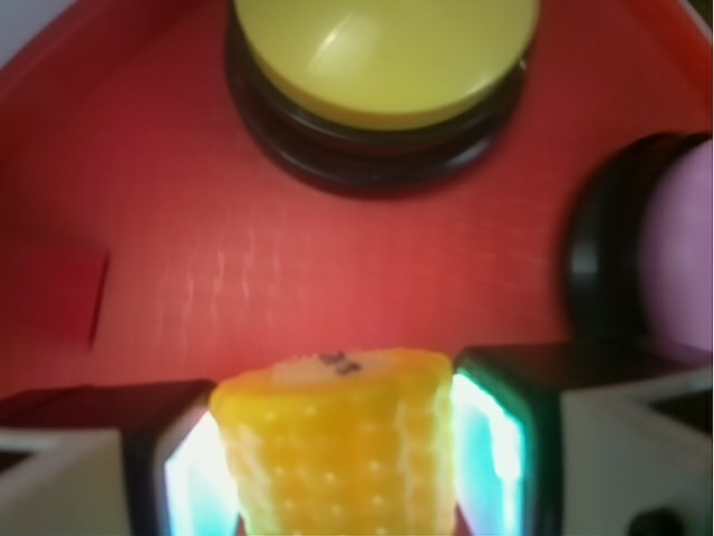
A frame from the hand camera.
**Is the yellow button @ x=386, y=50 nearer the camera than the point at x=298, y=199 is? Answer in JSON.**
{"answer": true}

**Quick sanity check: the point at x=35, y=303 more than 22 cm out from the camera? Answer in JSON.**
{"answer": false}

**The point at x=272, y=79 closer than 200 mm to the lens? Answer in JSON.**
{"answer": true}

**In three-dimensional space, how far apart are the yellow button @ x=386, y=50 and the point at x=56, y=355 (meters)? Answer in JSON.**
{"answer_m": 0.123}

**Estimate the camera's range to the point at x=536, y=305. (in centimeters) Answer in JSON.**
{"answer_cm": 11.0}

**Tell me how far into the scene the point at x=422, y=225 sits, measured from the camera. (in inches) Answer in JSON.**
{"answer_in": 4.4}

